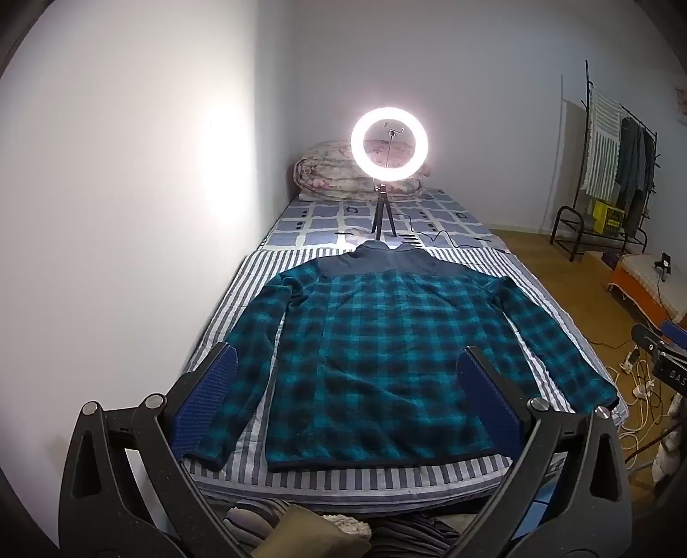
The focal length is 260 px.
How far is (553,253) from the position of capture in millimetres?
1895

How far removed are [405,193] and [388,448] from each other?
1441mm

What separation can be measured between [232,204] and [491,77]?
226.6 cm

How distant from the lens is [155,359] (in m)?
0.372

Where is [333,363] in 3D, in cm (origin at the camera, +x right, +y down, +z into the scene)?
(-1.8, 16.7, 47.7)

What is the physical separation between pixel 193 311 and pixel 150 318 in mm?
157

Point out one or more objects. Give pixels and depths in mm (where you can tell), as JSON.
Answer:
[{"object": "lit ring light", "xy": [390, 144]}, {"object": "rolled quilt", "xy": [331, 176], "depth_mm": 1388}, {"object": "bed", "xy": [378, 477], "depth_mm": 295}]

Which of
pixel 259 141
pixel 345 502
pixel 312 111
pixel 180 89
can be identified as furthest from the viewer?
pixel 312 111

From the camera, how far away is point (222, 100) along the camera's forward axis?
54.8 cm

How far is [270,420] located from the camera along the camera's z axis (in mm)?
368

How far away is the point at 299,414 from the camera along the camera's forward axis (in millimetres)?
376

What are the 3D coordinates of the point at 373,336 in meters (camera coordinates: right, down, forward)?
(0.064, 0.130, 0.547)

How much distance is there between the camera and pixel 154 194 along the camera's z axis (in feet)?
1.198

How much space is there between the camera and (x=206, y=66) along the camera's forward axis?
16.56 inches

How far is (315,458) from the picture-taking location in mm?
306

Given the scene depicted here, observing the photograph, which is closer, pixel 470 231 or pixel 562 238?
pixel 470 231

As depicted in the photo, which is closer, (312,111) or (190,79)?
(190,79)

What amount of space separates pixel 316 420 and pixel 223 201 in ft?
1.954
